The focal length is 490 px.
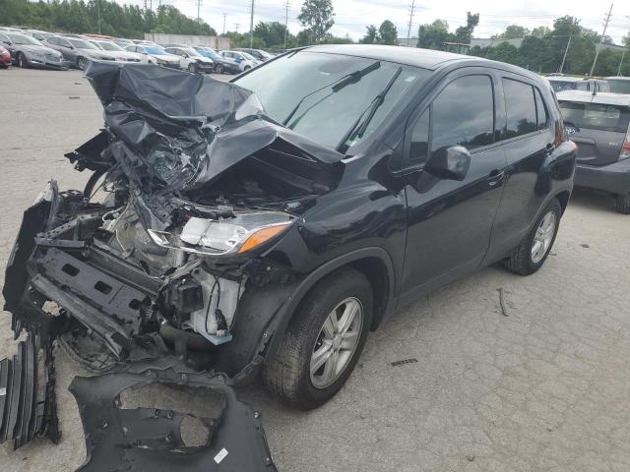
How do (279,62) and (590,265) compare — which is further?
(590,265)

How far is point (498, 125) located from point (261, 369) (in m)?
2.59

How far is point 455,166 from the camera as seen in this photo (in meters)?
2.84

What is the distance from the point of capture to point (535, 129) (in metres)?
4.27

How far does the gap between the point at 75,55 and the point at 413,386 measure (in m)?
30.5

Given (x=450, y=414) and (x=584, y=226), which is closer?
(x=450, y=414)

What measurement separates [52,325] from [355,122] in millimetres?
2120

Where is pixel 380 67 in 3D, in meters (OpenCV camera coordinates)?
(0.44, -1.14, 3.31)

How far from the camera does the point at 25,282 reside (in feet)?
9.53

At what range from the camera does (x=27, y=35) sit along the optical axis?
26.3m

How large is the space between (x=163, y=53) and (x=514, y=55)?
5282 cm

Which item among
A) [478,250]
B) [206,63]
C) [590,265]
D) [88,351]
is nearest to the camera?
[88,351]

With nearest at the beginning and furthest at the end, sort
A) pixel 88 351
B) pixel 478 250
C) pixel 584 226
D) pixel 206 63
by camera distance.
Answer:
pixel 88 351, pixel 478 250, pixel 584 226, pixel 206 63

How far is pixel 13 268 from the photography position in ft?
9.39

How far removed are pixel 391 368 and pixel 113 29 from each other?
80513mm

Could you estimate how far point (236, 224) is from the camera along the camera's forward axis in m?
2.21

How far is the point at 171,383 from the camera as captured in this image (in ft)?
7.06

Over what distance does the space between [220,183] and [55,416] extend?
1492 mm

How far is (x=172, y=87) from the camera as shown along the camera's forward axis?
291cm

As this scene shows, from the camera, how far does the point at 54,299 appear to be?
2.55 meters

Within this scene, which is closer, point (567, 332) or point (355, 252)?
point (355, 252)

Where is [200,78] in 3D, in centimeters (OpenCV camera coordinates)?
(-69, -95, 294)

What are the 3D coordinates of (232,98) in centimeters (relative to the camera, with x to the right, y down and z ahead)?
(-47, -78, 278)
